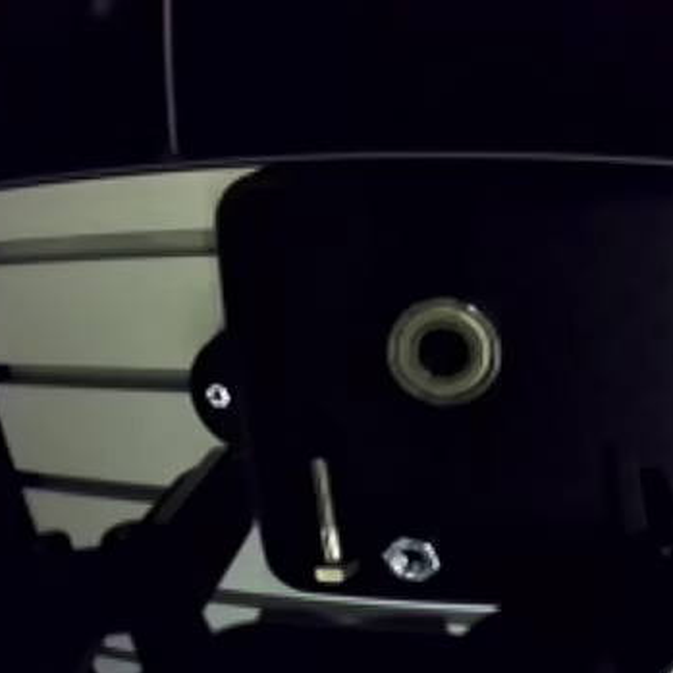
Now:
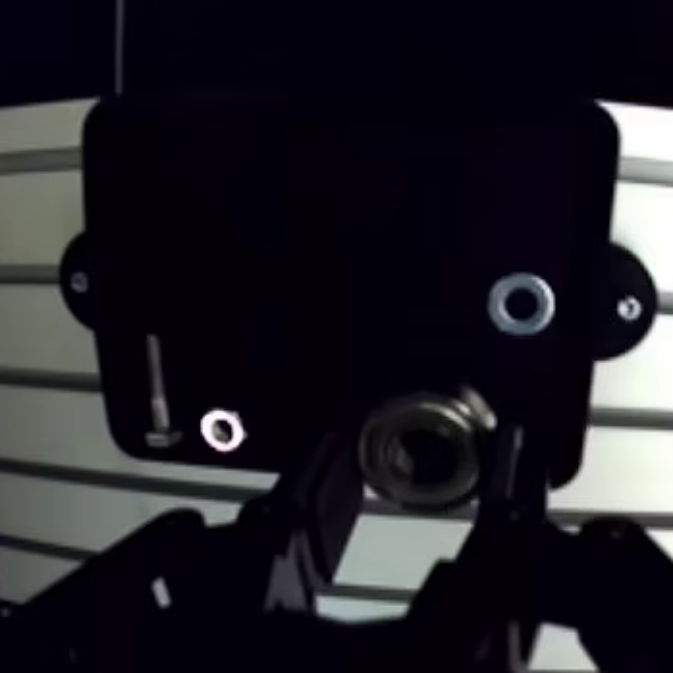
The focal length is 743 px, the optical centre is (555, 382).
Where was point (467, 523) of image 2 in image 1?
hidden
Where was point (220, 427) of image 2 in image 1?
[408, 557]
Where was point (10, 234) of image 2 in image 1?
[121, 331]
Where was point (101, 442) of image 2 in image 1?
[246, 563]
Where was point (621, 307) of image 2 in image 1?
out of view
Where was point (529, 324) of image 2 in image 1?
out of view
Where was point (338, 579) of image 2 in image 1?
out of view
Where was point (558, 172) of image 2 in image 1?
out of view
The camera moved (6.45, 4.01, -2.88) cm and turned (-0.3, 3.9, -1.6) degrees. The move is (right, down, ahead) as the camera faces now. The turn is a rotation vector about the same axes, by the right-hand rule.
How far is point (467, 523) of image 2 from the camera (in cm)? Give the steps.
Match in image 1: hidden, so can't triangulate
Depth ≈ 31.8 cm
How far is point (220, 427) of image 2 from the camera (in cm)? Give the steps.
Match in image 1: (408, 557)
Lens distortion: too large to triangulate
Depth ≈ 28.0 cm
